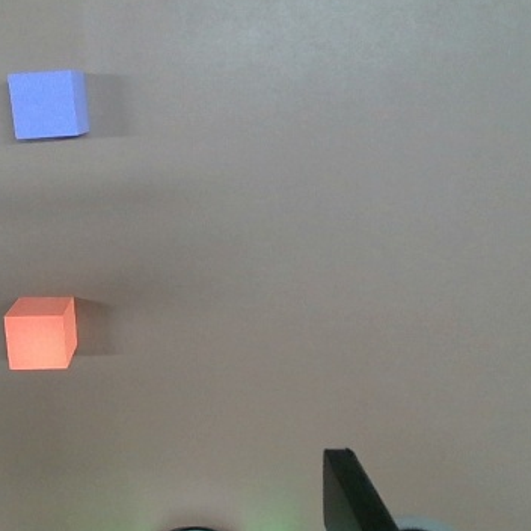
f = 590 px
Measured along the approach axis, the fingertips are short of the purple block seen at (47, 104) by 40 cm.
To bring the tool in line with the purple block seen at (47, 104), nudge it left.
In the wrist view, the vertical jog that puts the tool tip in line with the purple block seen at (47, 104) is 15 cm up.
